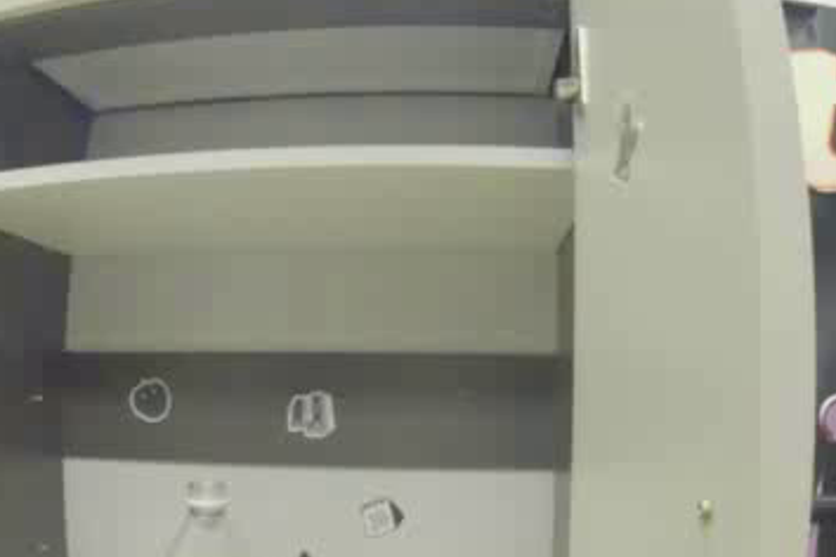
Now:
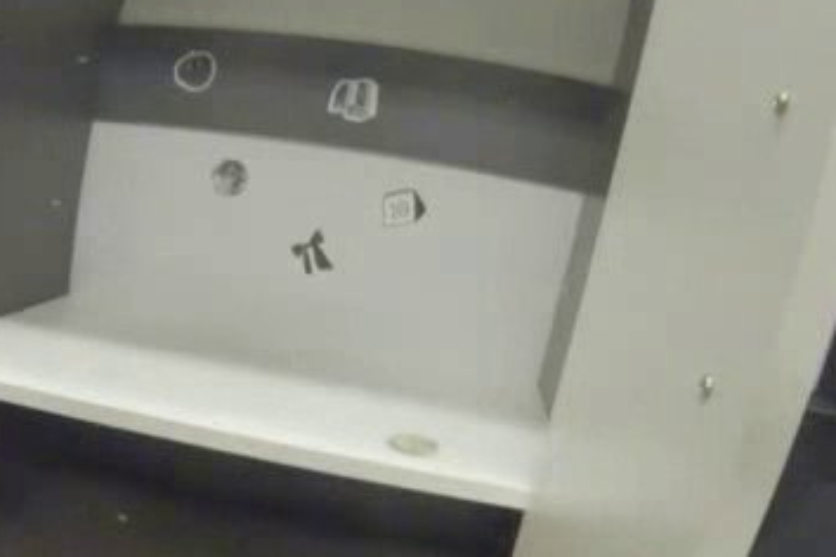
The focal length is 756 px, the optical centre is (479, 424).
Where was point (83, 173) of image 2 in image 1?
[63, 513]
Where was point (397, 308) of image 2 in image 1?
out of view
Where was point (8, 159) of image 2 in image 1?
out of view
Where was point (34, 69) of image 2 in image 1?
out of view
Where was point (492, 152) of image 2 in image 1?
[455, 446]
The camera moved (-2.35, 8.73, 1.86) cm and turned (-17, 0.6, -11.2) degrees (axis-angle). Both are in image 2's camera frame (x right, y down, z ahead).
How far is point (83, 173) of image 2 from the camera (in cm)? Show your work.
In image 1: (63, 513)
Lens distortion: too large to triangulate
Depth by eye ≈ 61.1 cm
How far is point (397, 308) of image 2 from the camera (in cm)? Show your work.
In image 1: out of view, so can't triangulate
Depth by eye ≈ 63.9 cm
